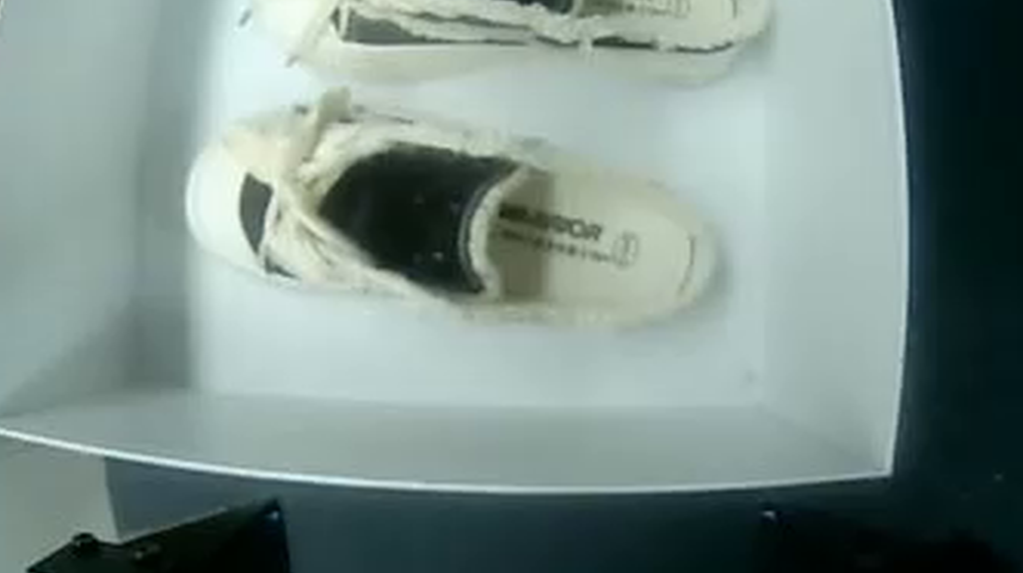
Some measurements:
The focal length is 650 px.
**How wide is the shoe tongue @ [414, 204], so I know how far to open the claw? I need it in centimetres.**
5.6 cm

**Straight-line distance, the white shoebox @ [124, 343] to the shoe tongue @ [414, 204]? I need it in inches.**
8.0 in

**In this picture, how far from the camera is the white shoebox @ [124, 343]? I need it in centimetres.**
32.9 cm

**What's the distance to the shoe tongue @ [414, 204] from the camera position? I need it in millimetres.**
278 mm

